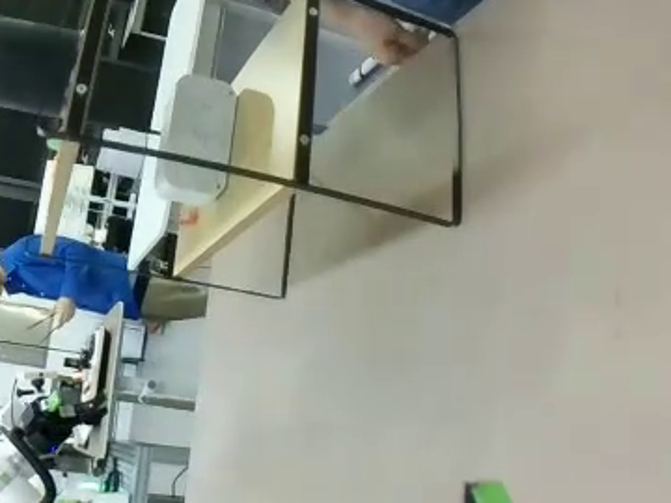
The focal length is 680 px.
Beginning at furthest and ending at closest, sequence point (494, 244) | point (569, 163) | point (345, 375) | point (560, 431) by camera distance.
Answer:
point (345, 375)
point (494, 244)
point (569, 163)
point (560, 431)

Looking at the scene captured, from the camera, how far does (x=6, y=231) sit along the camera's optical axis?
5.89 meters

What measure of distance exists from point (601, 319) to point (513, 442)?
11.7 centimetres

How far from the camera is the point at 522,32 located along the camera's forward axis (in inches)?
21.59

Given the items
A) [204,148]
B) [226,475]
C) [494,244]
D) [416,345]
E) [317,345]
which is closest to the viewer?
[494,244]

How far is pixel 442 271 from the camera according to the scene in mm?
602

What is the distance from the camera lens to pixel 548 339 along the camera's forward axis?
463 mm

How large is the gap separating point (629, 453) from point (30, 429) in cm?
96.7

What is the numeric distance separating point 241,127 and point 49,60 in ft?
0.69

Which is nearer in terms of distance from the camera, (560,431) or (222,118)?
(560,431)

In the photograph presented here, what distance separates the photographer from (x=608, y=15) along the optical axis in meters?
0.45

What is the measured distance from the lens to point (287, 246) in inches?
38.15

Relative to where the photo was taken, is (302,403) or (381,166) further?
(302,403)

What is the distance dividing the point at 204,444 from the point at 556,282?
857 mm

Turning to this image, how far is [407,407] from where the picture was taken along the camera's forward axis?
1.996 ft

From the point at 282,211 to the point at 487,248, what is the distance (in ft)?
1.71

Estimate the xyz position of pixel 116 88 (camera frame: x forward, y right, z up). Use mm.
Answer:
(5824, -1973, 1538)

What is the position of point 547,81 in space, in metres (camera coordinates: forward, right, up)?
(0.510, 0.171, 0.137)

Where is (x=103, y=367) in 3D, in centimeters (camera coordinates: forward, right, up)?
(237.5, -86.8, -43.2)

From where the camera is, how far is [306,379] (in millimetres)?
822

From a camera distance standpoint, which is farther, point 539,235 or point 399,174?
point 399,174

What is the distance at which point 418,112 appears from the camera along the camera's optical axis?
690mm

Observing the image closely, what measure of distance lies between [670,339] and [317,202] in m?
0.59
